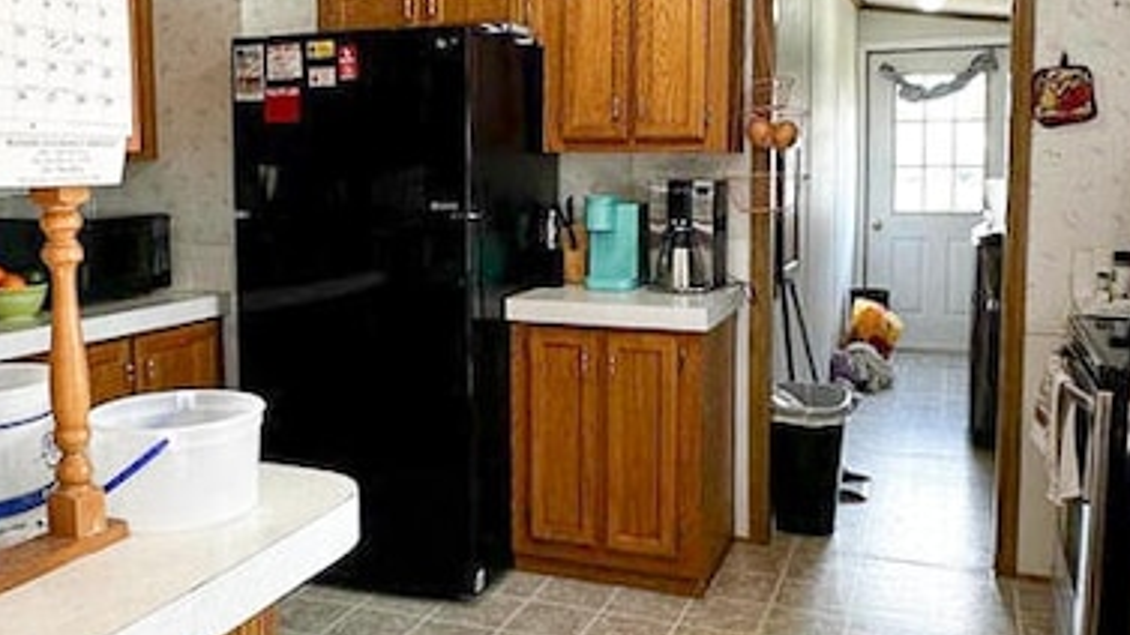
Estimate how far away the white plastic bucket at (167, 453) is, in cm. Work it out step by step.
Edges: (92, 462), (261, 462)
Physical size ≈ 20.9 cm
Size in pixels = 261 - 92 = 169 px
Focal length ≈ 1090 px
Distance = focal length · physical size / size in pixels = 1090 · 20.9 / 169 = 134.8 cm
